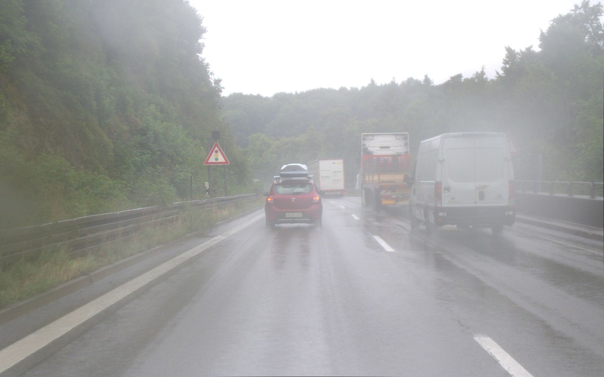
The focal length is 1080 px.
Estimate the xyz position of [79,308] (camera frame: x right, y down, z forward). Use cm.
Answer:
(-251, 140, 1225)

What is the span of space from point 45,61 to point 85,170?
27.9 ft

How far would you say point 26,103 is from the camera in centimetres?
4072

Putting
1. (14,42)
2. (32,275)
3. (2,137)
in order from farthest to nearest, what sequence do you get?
1. (14,42)
2. (2,137)
3. (32,275)

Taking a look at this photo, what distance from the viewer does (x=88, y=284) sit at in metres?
14.4

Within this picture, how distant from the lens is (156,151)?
52.4 metres

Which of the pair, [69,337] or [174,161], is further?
[174,161]

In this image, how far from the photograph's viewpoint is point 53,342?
9.81 m

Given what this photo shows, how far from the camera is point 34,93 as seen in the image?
4154 cm

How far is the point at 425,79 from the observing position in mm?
50682

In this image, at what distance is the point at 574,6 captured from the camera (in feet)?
162

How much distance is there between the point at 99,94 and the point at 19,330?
1403 inches

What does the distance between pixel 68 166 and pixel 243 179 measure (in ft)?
51.2

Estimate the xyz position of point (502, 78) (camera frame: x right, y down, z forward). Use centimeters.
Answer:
(943, -493, 5019)

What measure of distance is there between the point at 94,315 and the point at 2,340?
1.79 m

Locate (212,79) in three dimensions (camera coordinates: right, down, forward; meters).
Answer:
(-4.00, -4.80, 49.12)

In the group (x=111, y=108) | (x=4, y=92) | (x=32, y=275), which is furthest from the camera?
(x=111, y=108)

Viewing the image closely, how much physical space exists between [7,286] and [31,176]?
13961mm

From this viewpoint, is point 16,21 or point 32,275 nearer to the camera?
point 32,275

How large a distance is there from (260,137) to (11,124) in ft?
44.6

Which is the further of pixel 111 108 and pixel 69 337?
pixel 111 108

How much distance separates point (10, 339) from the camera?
32.4 ft

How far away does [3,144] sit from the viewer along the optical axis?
103ft
